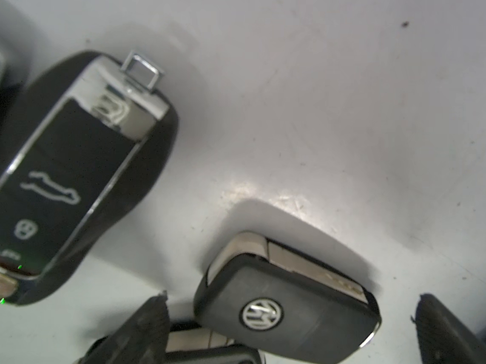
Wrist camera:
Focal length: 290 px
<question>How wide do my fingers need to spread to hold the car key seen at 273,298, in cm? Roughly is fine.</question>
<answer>3 cm</answer>
